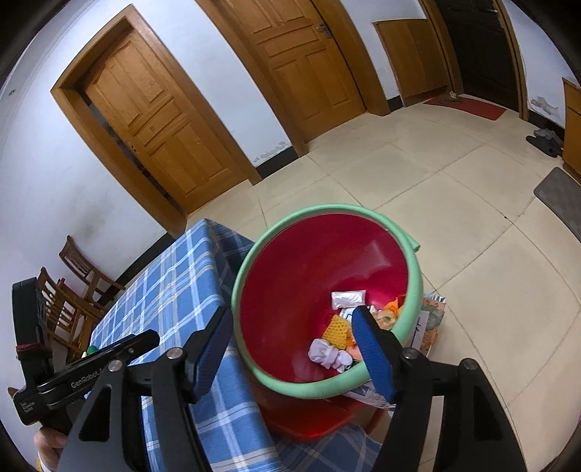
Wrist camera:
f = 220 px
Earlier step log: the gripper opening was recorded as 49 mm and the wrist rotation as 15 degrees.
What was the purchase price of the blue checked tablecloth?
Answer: The photo cannot show that.
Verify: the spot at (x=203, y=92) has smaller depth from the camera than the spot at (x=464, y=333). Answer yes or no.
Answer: No.
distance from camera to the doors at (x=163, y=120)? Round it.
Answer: Around 1.42 m.
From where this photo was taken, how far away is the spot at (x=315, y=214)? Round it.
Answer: Around 0.32 m.
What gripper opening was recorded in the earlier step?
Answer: 49 mm.
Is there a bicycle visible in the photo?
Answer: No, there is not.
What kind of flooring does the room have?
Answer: Beige or cream-coloured tiles.
